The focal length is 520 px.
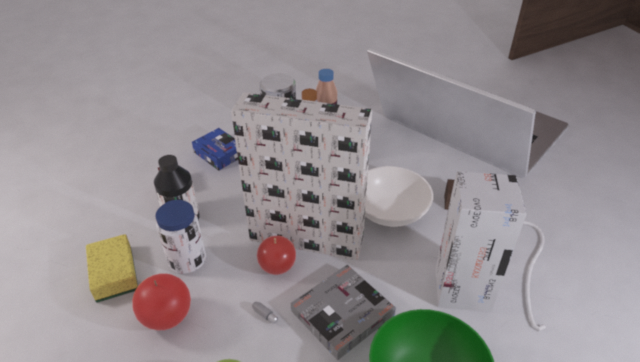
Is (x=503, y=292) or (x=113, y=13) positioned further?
(x=113, y=13)

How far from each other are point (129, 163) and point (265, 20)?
2.301ft

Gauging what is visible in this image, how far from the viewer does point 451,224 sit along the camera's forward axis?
0.706 m

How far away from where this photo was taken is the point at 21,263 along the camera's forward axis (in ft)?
2.779

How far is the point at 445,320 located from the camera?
0.704 metres

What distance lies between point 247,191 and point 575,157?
2.208ft

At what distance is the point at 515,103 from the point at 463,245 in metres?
0.289

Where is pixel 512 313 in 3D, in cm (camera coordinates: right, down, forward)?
(28.6, 19.6, 76.8)

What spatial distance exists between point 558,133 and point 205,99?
0.785 meters

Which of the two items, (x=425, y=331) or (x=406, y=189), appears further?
(x=406, y=189)

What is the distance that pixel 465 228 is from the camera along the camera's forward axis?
0.662 metres

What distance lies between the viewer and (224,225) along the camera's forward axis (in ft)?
2.982

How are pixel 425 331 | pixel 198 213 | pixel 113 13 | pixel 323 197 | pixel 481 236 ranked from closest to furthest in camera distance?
pixel 481 236
pixel 425 331
pixel 323 197
pixel 198 213
pixel 113 13

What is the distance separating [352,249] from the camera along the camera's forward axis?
2.726 feet

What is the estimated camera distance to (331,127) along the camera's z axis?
684 millimetres

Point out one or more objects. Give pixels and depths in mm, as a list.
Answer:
- sponge [111, 268]: 796 mm
- bowl [396, 196]: 954 mm
- box [303, 171]: 747 mm

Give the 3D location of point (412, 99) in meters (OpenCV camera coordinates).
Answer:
(0.182, -0.160, 1.021)

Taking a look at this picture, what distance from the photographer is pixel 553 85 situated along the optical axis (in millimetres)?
1250
